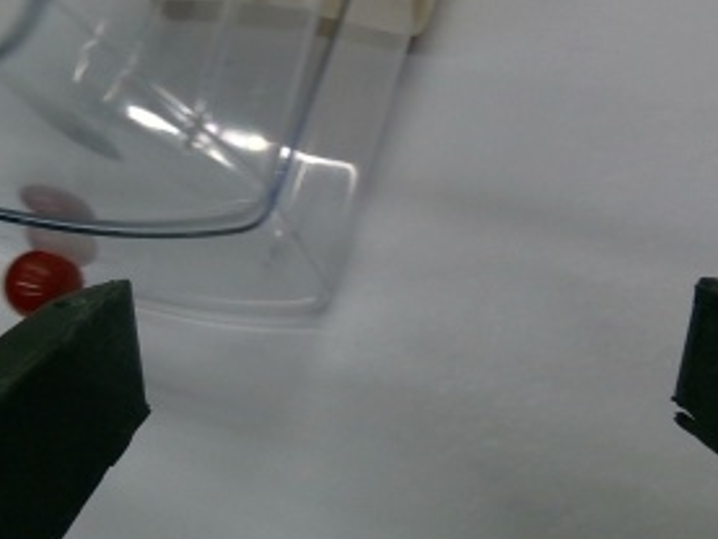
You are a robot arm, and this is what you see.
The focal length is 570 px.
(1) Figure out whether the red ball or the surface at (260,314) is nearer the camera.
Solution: The red ball.
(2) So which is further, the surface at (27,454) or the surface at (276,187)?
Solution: The surface at (276,187).
